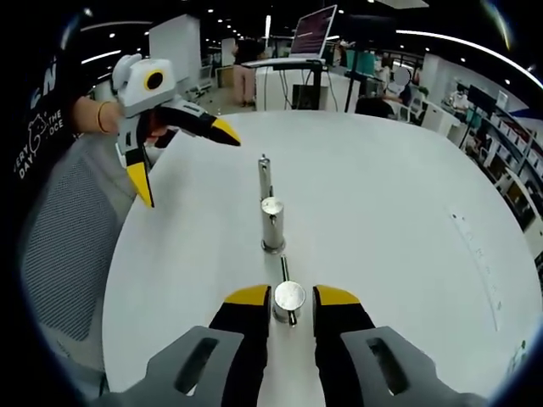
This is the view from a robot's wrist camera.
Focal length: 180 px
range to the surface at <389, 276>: 6.6 inches
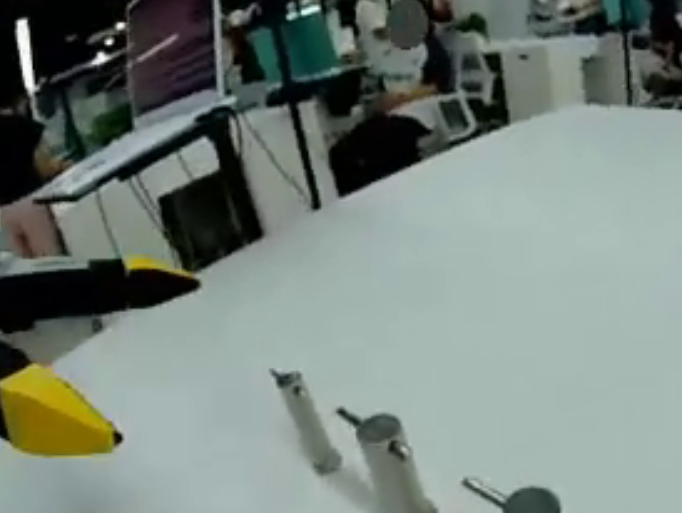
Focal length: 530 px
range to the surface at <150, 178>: 81.9 inches
